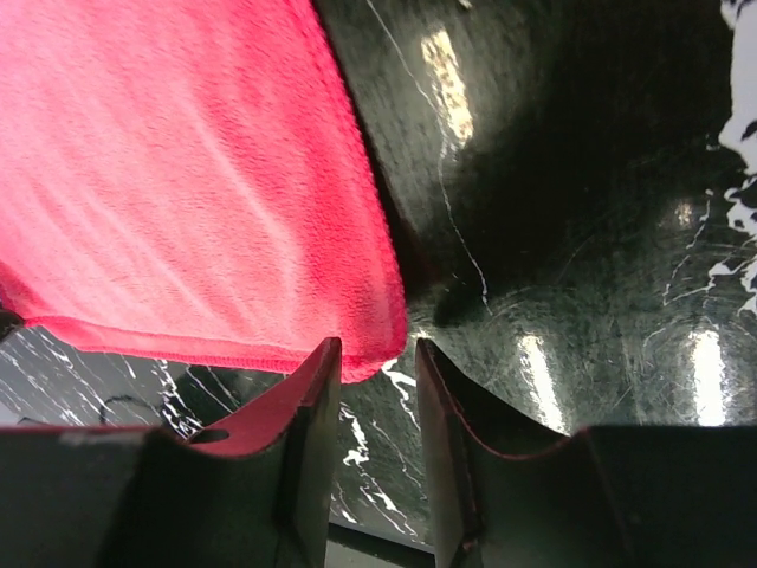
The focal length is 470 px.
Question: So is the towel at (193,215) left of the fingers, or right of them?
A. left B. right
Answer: A.

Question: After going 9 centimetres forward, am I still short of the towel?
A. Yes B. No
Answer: B.

